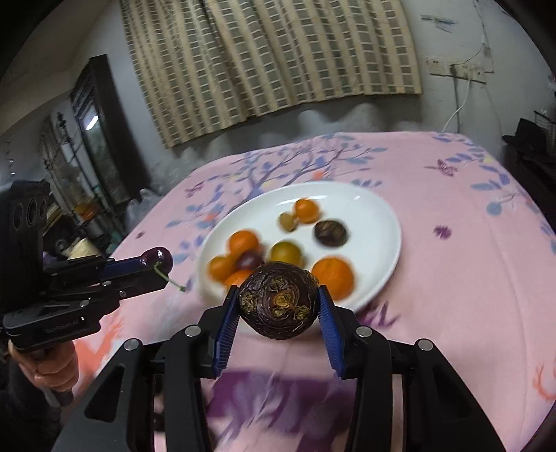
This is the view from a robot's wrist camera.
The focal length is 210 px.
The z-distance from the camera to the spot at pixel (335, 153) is 0.451 m.
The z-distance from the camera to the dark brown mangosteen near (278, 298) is 0.103 m.
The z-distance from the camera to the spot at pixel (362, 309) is 0.185 m.
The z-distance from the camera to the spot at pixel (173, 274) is 0.313 m.
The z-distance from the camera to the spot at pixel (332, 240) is 0.245 m.
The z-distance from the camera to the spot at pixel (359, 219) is 0.267 m.
